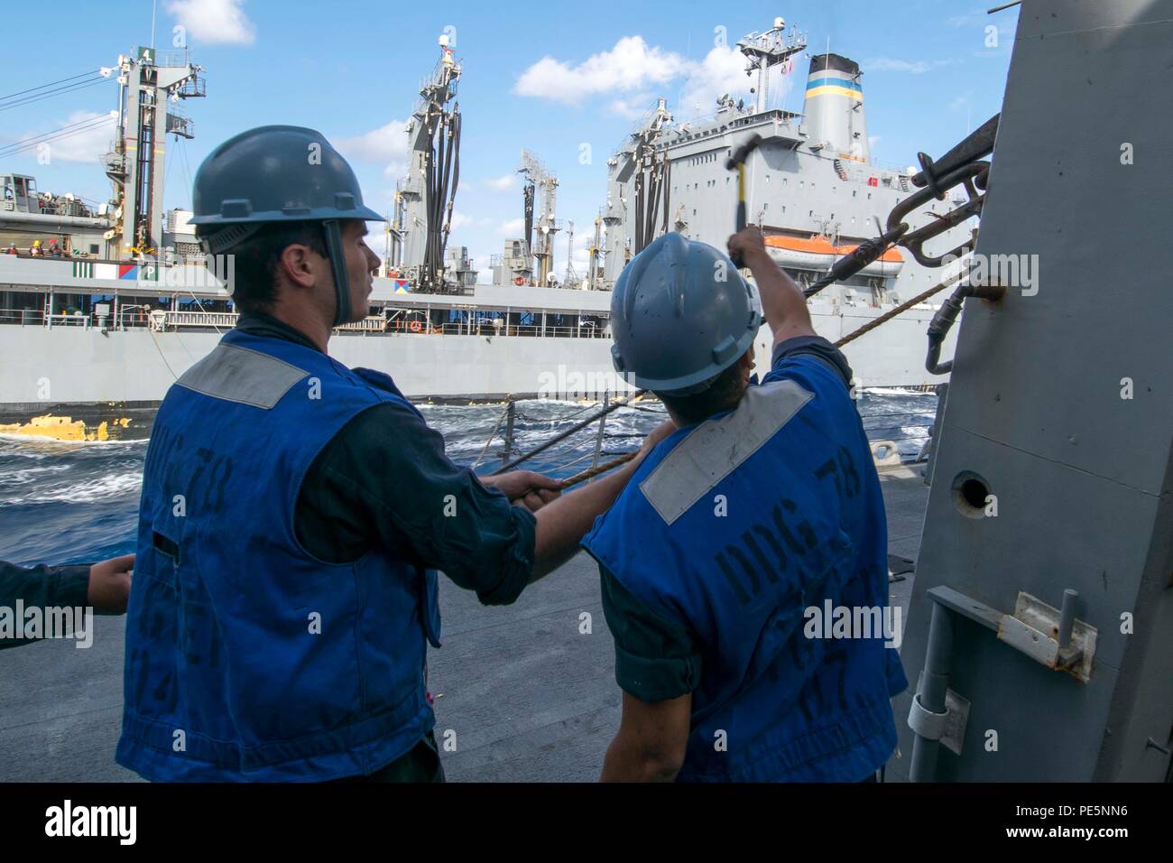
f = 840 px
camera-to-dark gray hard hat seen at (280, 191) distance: 122 cm
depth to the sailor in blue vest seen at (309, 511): 120 cm
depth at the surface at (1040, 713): 128 cm
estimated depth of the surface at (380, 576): 121 cm
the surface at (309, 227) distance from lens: 123 cm
